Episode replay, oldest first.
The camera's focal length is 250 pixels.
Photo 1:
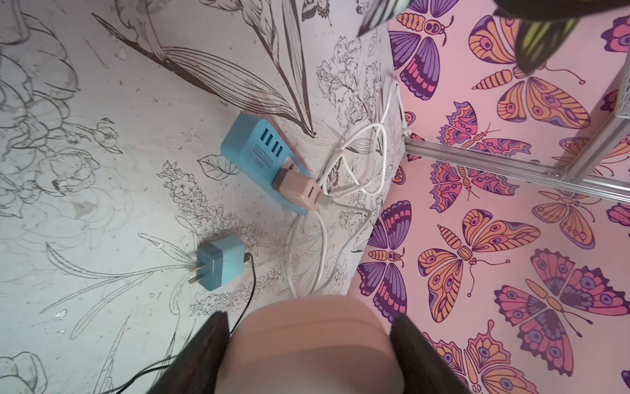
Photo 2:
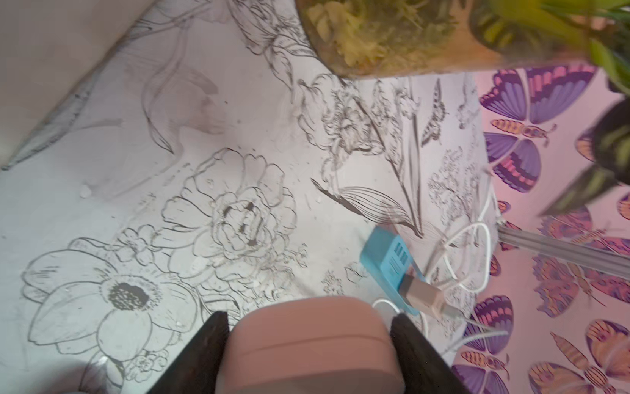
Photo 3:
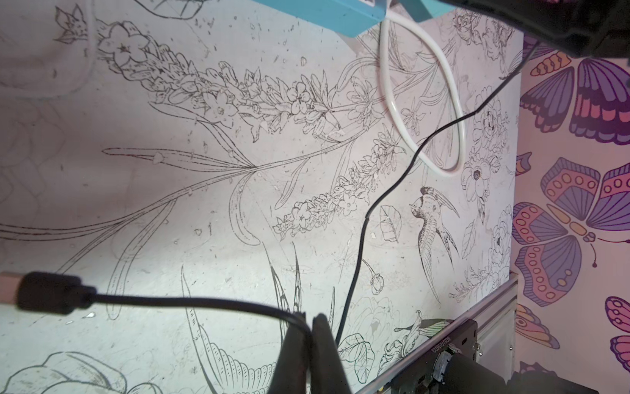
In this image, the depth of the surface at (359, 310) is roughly 10.2 inches.
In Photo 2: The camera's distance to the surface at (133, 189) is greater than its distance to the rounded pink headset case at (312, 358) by 2.9 inches.
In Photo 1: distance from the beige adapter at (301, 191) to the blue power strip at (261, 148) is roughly 2.3 inches
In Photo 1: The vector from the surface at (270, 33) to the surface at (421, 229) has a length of 25.4 inches.
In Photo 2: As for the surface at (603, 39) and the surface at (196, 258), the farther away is the surface at (196, 258).
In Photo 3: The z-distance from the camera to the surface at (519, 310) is 21.5 inches.
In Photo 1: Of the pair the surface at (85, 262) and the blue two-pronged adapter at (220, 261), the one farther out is the blue two-pronged adapter at (220, 261).
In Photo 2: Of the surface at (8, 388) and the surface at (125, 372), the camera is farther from the surface at (125, 372).
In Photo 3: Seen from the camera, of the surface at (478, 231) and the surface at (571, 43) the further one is the surface at (478, 231).
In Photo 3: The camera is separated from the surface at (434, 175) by 12.6 inches.
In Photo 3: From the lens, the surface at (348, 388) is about 2.6 inches away.
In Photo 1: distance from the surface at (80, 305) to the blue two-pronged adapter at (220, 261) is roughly 4.2 inches
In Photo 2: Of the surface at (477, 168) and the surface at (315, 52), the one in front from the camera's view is the surface at (315, 52).
